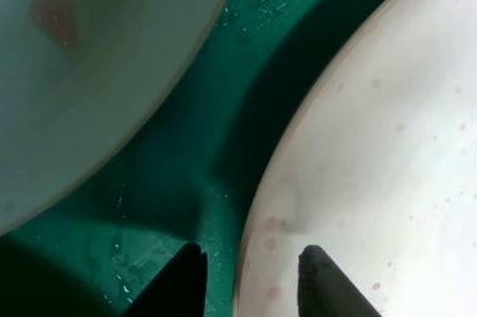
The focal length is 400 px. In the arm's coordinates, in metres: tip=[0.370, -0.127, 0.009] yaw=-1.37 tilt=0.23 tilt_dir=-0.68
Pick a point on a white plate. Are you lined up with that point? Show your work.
White plate: pixel (449, 84)
Where the gripper would land: (244, 247)
Gap right in the picture ≈ 0.053 m
Gap up in the picture ≈ 0.040 m
Picture right, in the arm's axes = (cos(yaw), sin(yaw)) = (cos(-1.37), sin(-1.37)) = (0.199, -0.980)
Picture up, in the arm's axes = (-sin(yaw), cos(yaw)) = (0.980, 0.199)
Move = gap right × picture right + gap up × picture up = 0.053 × (0.199, -0.980) + 0.040 × (0.980, 0.199) = (0.050, -0.044) m
New position = tip + move = (0.370, -0.127) + (0.050, -0.044) = (0.420, -0.171) m
Distance to move = √(0.050² + (-0.044)²) = 0.067 m
Lined up (within 0.02 m)? 0.067 ≥ 0.02, so no
